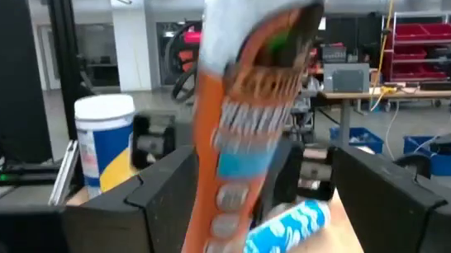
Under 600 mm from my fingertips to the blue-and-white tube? Yes
